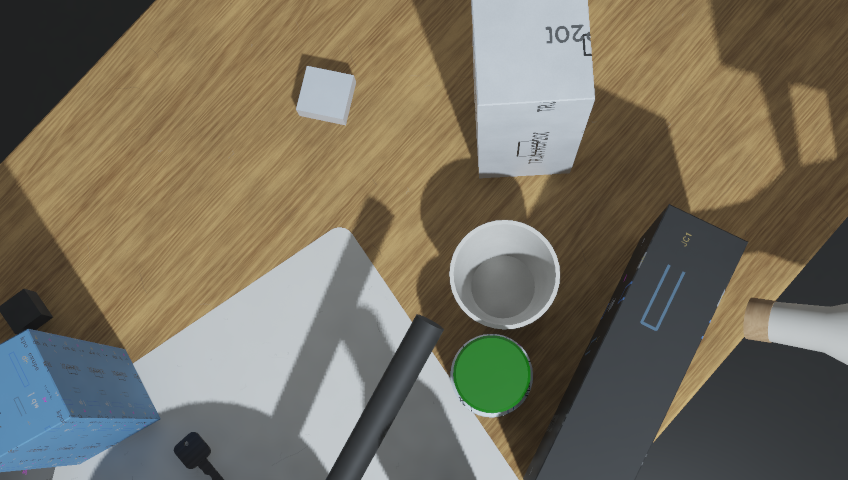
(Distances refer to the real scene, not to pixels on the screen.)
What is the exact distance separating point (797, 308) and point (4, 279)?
62.8cm

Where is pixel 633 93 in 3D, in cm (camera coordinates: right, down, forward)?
(17.3, -12.1, 96.0)

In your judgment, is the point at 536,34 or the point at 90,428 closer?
the point at 536,34

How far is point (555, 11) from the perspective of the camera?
29.30 inches

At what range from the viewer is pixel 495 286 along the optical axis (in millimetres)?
936

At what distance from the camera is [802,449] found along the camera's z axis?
5.764ft

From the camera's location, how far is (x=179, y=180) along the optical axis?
96.8cm

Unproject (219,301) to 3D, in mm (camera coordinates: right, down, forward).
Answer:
(-168, 50, 950)

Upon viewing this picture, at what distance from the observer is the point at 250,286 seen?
950 mm

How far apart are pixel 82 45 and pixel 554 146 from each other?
4.188ft

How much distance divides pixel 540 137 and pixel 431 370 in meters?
0.221

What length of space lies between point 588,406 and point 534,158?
0.696 ft

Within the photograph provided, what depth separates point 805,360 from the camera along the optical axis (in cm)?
177.7

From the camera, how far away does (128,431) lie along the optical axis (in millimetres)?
908

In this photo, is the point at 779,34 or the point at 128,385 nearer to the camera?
the point at 128,385

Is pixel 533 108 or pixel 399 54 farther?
pixel 399 54

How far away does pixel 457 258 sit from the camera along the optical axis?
2.842 ft

